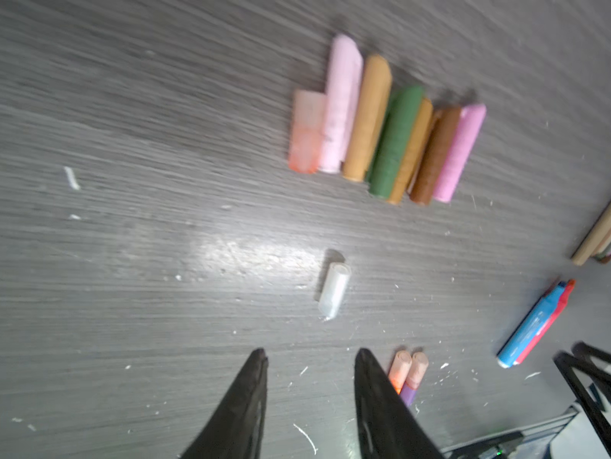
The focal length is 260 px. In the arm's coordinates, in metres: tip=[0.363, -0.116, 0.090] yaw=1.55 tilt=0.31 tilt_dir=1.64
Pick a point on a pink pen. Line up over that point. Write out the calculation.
Pink pen: at (346, 61)
Where the gripper would land: (267, 251)
Error right in the picture ≈ 0.041 m
Error up in the picture ≈ 0.098 m
Picture right, in the arm's axes = (cos(yaw), sin(yaw)) = (cos(1.55), sin(1.55)) = (0.021, 1.000)
Picture up, in the arm's axes = (-sin(yaw), cos(yaw)) = (-1.000, 0.021)
Move = error right × picture right + error up × picture up = 0.041 × (0.021, 1.000) + 0.098 × (-1.000, 0.021) = (-0.097, 0.043) m
Goal = tip + move = (0.363, -0.116) + (-0.097, 0.043) = (0.266, -0.073) m
Length of the move = √((-0.097)² + 0.043²) = 0.106 m
Lined up before moving (within 0.02 m)? 0.106 ≥ 0.02, so no
